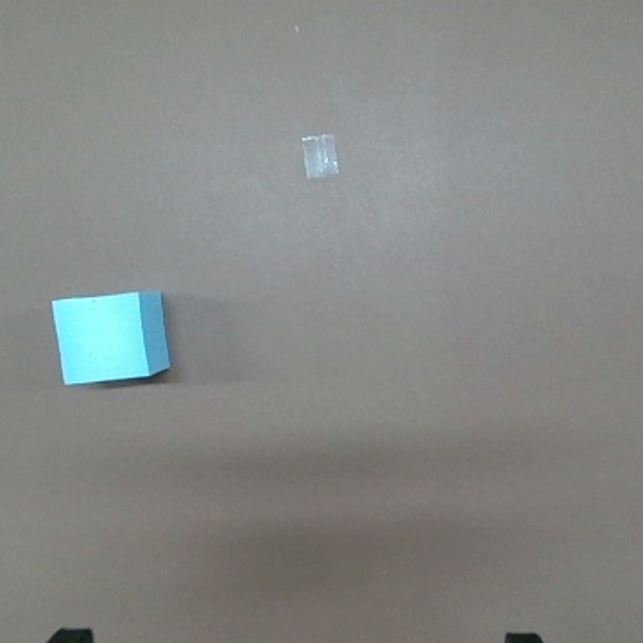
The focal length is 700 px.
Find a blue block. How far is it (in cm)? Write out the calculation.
Pixel: (111, 335)
Endpoints: (58, 343), (163, 331)
Apparent span = sqrt((163 - 58)^2 + (343 - 331)^2) = 106 px
Actual span ≈ 7.3 cm
Depth = focal length * actual span / apparent span = 700 * 7.3 / 106 = 48.2 cm
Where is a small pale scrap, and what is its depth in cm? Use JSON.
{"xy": [323, 162], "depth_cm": 51.9}
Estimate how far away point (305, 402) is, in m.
0.548
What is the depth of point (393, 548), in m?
0.566
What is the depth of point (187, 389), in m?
0.548
